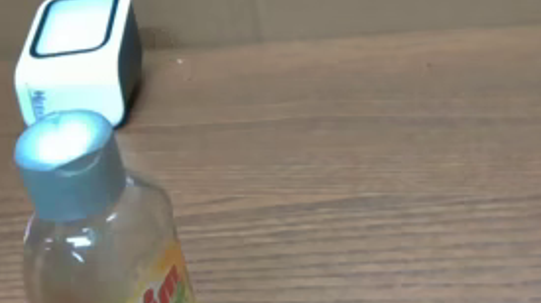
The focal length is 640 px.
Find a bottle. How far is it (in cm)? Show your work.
Location: (111, 298)
Edge pixels: (30, 300), (181, 255)
Apparent span = sqrt((181 - 30)^2 + (300 - 255)^2) = 158 px
True span: about 5.1 cm
Distance = focal length * true span / apparent span = 640 * 5.1 / 158 = 20.7 cm
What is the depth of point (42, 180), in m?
0.197
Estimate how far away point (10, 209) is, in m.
0.457
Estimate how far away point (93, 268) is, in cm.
20.2
